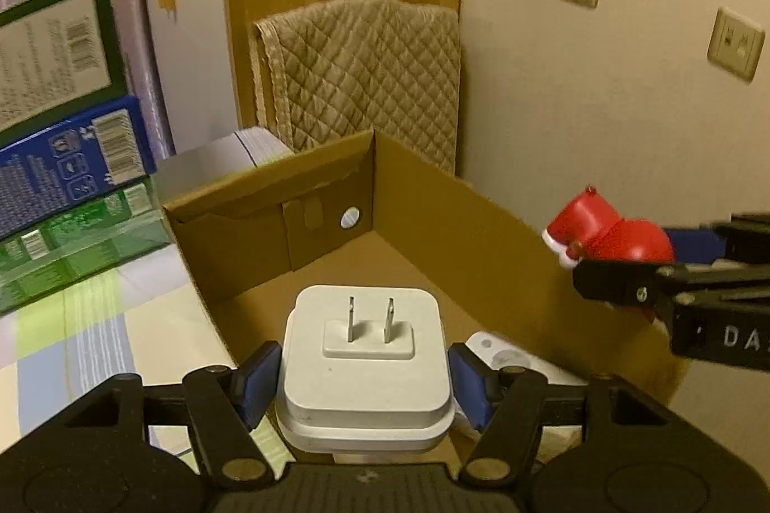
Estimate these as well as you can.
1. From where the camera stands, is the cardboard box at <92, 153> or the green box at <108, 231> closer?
cardboard box
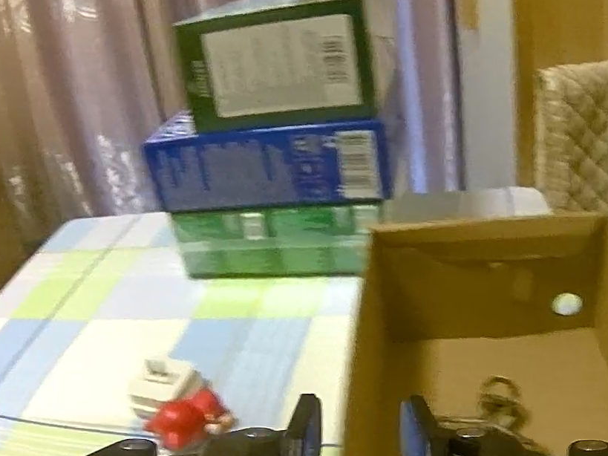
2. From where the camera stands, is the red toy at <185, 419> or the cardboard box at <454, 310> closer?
red toy
